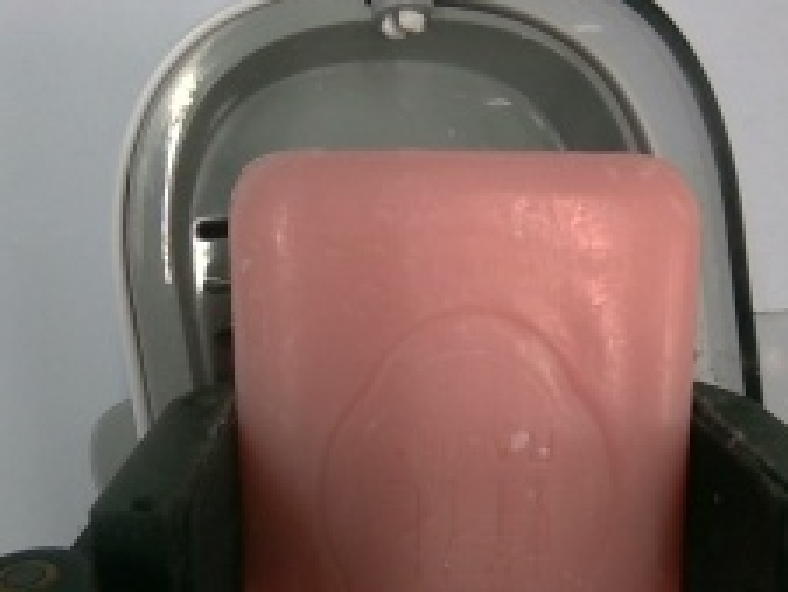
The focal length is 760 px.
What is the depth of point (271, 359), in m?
0.076
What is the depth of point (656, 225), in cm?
7.4
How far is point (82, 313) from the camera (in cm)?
15.2
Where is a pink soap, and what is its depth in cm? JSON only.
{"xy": [464, 281], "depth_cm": 7.3}
